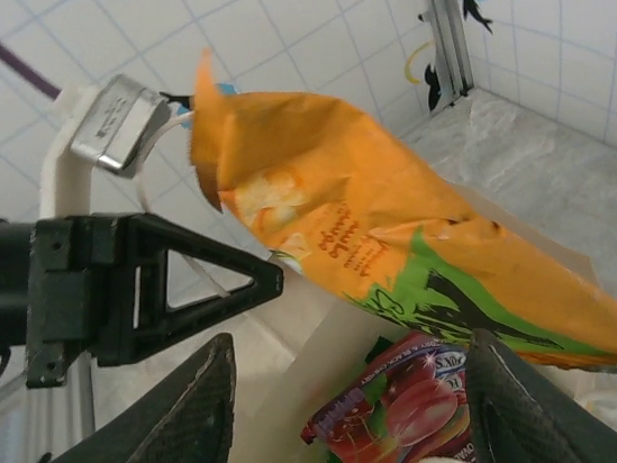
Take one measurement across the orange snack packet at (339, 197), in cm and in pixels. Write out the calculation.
Physical size ~ 15.3 cm
Opposite edges: (196, 92), (570, 367)
Apparent size = sqrt((570 - 196)**2 + (367 - 92)**2) = 464 px
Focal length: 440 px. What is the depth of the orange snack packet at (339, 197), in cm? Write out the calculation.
Depth = focal length * physical size / apparent size = 440 * 15.3 / 464 = 14.5 cm
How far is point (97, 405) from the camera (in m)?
0.558
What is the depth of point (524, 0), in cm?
54.1
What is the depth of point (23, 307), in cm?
18.2
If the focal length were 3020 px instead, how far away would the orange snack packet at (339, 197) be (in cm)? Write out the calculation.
Depth = focal length * physical size / apparent size = 3020 * 15.3 / 464 = 99.6 cm
